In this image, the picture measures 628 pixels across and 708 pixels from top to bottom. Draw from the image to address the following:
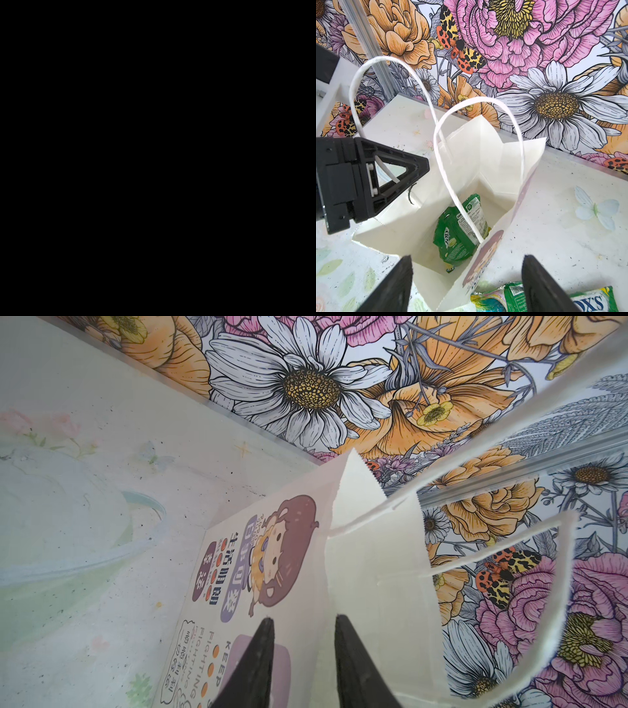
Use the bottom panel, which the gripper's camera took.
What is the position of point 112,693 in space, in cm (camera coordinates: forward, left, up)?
(23.1, 20.4, -18.5)

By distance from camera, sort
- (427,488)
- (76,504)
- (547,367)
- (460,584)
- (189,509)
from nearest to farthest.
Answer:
1. (76,504)
2. (189,509)
3. (547,367)
4. (460,584)
5. (427,488)

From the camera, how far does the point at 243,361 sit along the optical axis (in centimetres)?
38.4

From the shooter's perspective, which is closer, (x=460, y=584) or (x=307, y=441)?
(x=307, y=441)

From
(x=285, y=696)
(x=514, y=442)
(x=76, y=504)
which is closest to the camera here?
(x=285, y=696)

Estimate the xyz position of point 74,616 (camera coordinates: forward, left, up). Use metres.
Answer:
(0.228, 0.242, -0.108)

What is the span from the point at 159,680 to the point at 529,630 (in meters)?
0.753

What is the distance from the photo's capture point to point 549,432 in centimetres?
48.4

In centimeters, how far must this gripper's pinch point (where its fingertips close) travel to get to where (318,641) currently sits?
1.2

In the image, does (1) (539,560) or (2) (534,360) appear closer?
(2) (534,360)

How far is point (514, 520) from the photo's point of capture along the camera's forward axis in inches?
23.22

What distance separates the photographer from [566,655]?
0.471 metres

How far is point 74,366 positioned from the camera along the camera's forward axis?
29.0 centimetres

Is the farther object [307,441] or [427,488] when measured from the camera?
[427,488]

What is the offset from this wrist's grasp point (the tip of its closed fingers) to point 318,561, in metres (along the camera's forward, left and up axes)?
(0.030, -0.006, 0.021)

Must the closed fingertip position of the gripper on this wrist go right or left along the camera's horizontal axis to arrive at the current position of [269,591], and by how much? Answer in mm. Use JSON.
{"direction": "left", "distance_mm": 25}

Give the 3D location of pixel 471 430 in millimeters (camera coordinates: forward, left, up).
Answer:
(492, -368, 160)

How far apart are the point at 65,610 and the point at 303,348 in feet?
1.447

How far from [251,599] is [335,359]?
0.376m

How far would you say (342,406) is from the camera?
1.505 feet

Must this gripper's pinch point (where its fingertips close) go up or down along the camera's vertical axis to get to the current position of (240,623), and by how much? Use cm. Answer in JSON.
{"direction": "down", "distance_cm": 3.0}

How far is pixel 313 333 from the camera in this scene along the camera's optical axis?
34.0 cm

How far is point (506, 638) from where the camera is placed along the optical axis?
1.803 feet

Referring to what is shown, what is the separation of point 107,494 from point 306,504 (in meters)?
0.273

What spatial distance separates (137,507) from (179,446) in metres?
0.107

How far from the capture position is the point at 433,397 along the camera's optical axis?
424 mm

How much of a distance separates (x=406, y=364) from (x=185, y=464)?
1.299 ft
